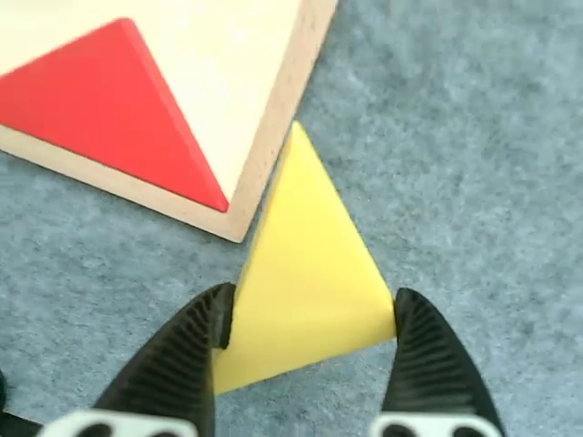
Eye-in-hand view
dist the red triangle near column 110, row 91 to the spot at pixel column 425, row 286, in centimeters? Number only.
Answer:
13.8
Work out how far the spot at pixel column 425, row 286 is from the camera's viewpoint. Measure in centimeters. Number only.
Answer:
16.9
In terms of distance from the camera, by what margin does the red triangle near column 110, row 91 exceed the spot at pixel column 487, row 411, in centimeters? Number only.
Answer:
5.8
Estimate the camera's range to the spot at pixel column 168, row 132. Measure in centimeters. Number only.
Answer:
14.1
